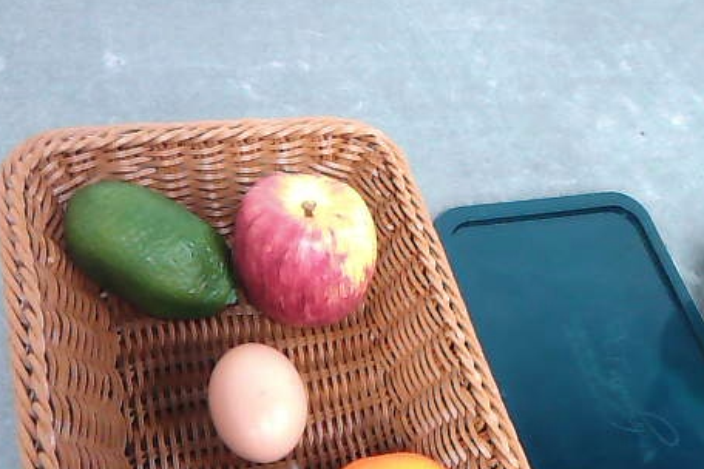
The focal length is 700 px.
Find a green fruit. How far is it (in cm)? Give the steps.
Location: (138, 242)
Edges: (125, 298), (179, 206)
Apparent span = √((179 - 125)² + (298 - 206)²) = 107 px
Physical span ≈ 5.1 cm
Distance from the camera = focal length · physical span / apparent span = 700 · 5.1 / 107 = 33.4 cm
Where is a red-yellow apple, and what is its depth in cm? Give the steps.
Location: (306, 236)
Edges: (304, 175), (304, 324)
Apparent span = 324 - 175 = 149 px
Physical span ≈ 7.5 cm
Distance from the camera = focal length · physical span / apparent span = 700 · 7.5 / 149 = 35.2 cm
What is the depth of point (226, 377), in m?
0.320
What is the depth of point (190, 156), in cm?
36.4
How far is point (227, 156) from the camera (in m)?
0.372
